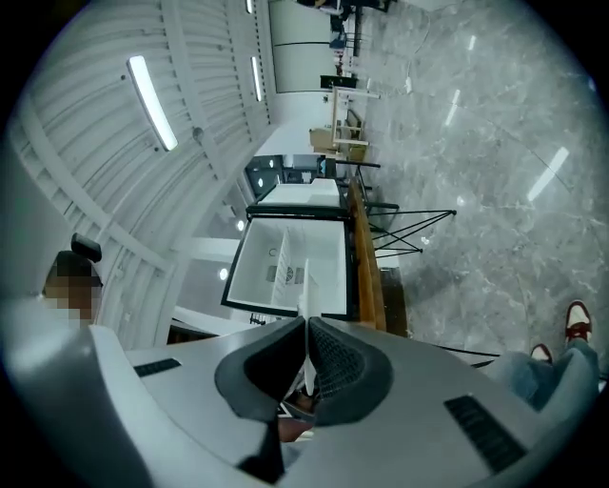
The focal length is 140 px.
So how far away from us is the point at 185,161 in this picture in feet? 8 feet
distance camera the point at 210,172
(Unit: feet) 10 feet
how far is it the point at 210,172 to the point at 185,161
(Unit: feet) 3 feet
